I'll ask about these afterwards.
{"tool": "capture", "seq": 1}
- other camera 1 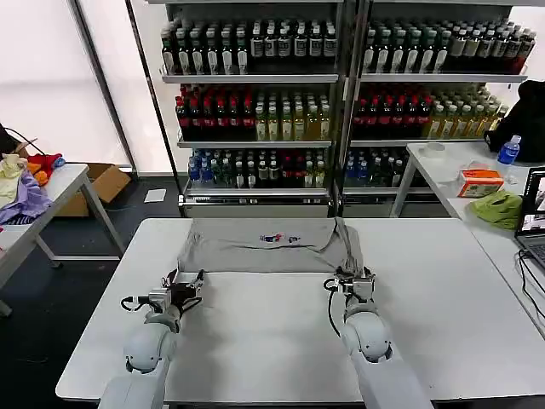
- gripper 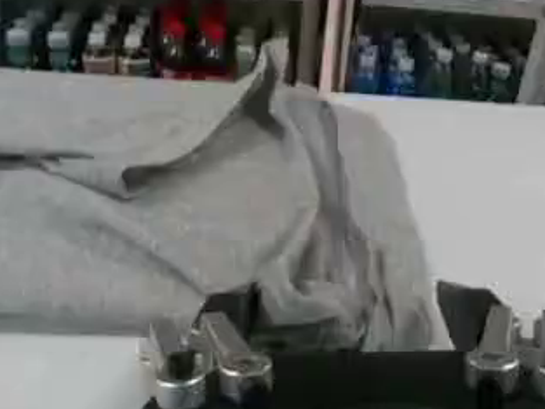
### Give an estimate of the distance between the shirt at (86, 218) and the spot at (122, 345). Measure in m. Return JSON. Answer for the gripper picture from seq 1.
{"estimate_m": 0.082}

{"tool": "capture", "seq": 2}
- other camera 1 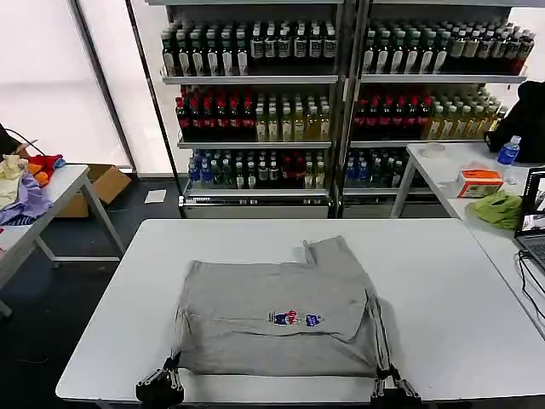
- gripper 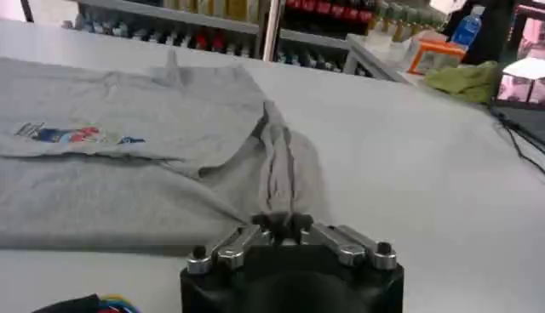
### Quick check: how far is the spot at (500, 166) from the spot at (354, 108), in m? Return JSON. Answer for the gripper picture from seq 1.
{"estimate_m": 0.109}

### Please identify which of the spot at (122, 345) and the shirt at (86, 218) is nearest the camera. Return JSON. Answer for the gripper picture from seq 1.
{"estimate": "spot at (122, 345)"}

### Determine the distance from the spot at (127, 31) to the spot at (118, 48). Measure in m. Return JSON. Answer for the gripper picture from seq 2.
{"estimate_m": 0.955}

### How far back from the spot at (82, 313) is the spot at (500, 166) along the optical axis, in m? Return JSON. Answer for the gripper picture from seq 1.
{"estimate_m": 0.124}

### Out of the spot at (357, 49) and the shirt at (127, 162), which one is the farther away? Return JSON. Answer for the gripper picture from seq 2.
{"estimate": "spot at (357, 49)"}

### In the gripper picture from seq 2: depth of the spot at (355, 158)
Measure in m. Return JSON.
{"estimate_m": 0.398}

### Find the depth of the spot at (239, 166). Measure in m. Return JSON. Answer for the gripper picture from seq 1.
{"estimate_m": 0.320}

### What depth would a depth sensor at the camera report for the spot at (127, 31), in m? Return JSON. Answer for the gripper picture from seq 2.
{"estimate_m": 1.337}

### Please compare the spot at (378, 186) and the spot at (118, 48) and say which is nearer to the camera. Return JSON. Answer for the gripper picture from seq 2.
{"estimate": "spot at (378, 186)"}

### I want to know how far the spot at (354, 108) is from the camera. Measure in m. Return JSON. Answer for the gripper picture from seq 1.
{"estimate_m": 0.399}

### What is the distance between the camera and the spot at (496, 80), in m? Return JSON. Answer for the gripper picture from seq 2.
{"estimate_m": 0.686}

